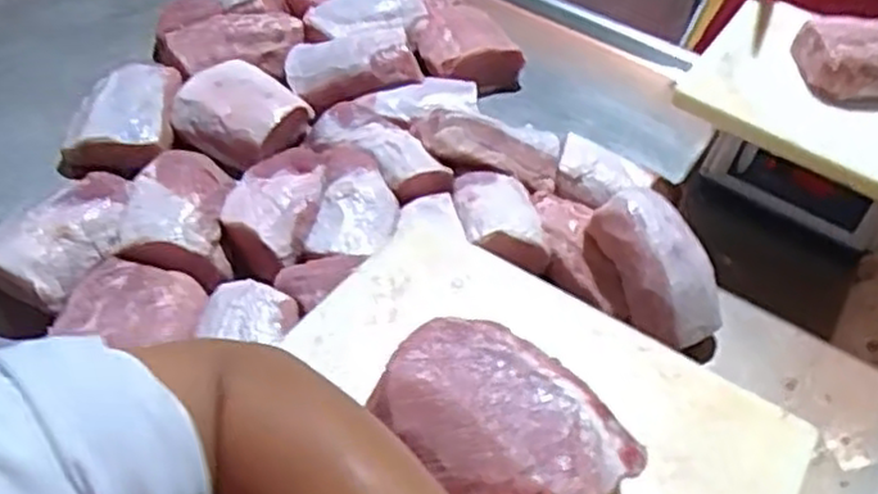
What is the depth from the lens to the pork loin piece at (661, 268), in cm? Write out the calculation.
Opposite edges: (622, 191), (695, 346)
Real size across the view ≈ 18.6 cm
Size in the image = sqrt((695 - 622)^2 + (346 - 191)^2) = 171 px
Focal length ≈ 850 px
Depth = focal length * real size / size in the image = 850 * 18.6 / 171 = 92.5 cm
